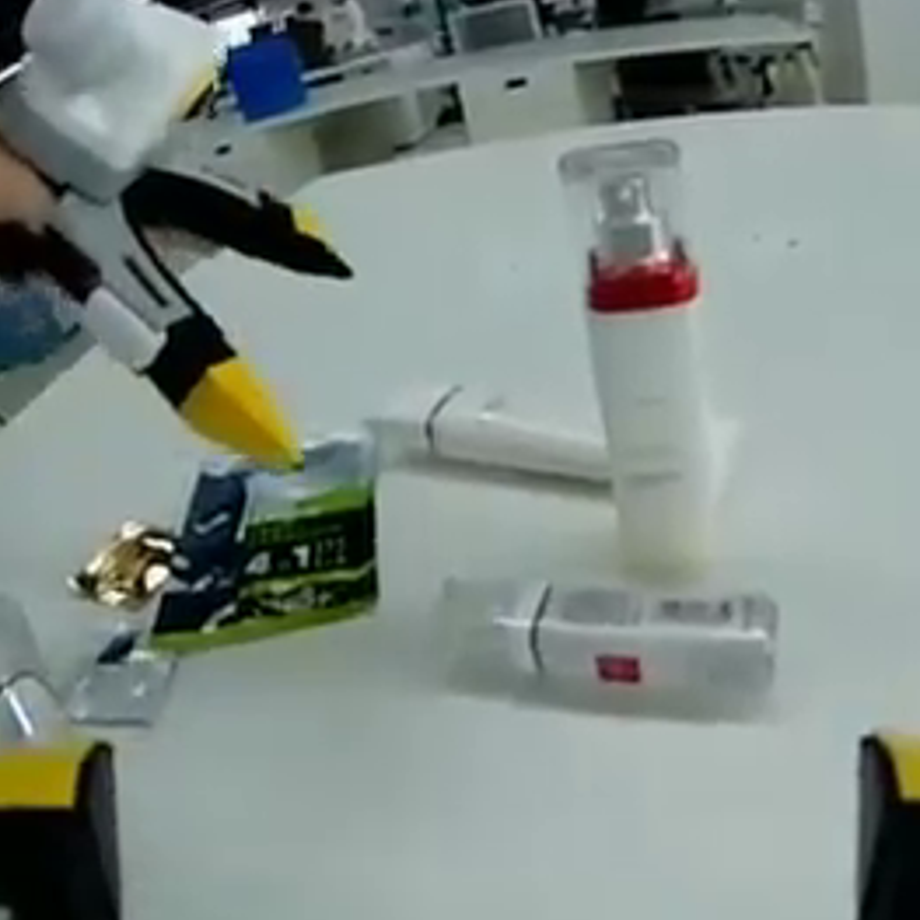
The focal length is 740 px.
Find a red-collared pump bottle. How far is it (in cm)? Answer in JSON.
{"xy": [645, 288], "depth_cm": 22.4}
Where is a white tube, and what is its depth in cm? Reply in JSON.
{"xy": [442, 425], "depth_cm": 37.9}
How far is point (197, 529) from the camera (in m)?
0.382
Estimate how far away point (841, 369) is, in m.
0.380
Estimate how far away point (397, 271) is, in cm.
67.6
